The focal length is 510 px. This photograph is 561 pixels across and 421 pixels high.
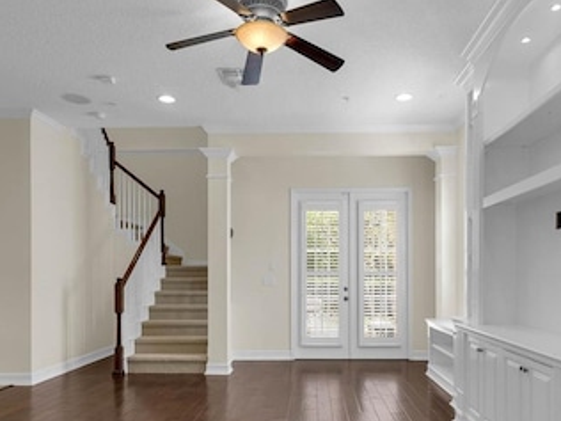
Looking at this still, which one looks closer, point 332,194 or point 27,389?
point 27,389

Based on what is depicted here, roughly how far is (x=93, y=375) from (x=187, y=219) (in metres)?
4.07

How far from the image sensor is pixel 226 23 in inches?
161

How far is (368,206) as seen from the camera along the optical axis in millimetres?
7374

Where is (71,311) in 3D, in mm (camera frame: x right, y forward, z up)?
(-2751, 6802, -1368)

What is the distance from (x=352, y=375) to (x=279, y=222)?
2.50 m

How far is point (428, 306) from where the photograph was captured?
23.1ft

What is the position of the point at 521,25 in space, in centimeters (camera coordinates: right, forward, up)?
(156, 340, 117)

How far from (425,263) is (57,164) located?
504 cm

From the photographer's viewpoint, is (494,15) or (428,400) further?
(428,400)

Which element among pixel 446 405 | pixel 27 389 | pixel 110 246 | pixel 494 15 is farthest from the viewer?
pixel 110 246

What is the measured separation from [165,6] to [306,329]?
4.72 meters

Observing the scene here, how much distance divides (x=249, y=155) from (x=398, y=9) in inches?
136

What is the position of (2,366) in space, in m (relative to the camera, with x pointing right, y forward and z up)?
(-3.13, 5.76, -1.79)

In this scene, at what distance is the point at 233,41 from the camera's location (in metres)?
4.38

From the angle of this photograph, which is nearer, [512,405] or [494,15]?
[512,405]

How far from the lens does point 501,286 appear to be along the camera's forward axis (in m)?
3.85

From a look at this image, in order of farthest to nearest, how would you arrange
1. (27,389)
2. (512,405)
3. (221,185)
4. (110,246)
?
(110,246) > (221,185) > (27,389) > (512,405)

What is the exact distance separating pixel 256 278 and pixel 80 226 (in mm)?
2524

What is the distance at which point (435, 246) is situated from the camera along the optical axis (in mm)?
7051

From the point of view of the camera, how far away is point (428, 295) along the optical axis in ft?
23.2

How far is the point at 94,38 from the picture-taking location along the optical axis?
436cm

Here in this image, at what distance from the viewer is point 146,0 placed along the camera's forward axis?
377 cm
